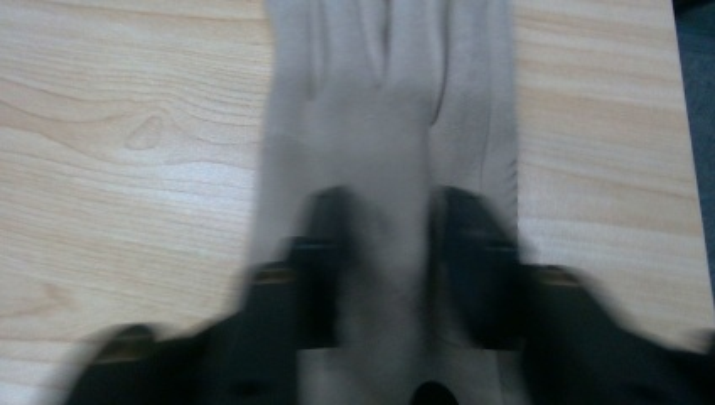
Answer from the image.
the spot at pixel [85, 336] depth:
11 centimetres.
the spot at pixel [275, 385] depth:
5 centimetres.
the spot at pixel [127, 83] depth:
14 centimetres.
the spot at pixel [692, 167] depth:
12 centimetres.
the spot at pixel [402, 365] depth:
8 centimetres.
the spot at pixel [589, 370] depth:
5 centimetres.
